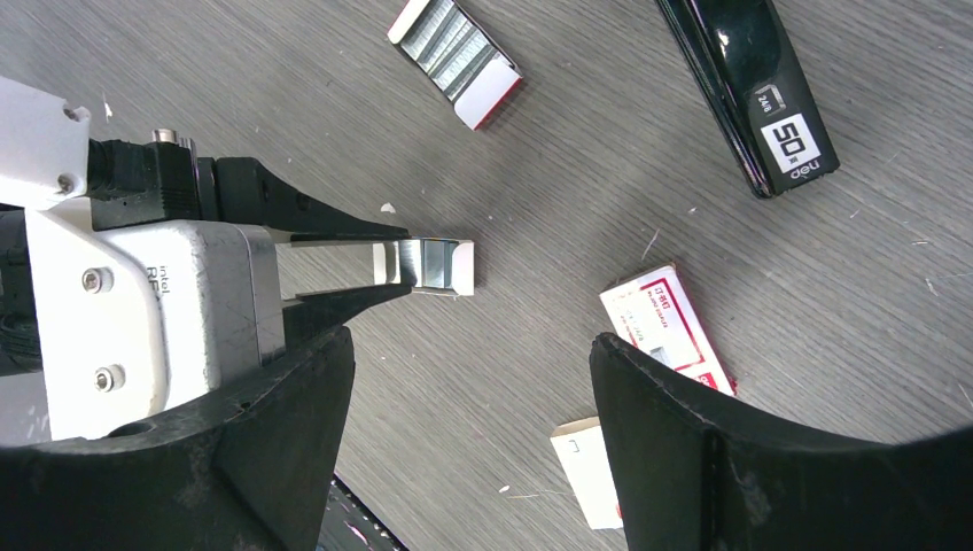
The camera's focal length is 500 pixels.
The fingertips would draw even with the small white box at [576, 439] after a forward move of 0.020 m.
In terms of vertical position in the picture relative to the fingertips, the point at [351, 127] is further up.
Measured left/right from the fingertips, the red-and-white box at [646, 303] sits 0.080 m to the right.
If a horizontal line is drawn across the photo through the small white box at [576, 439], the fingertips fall above it.
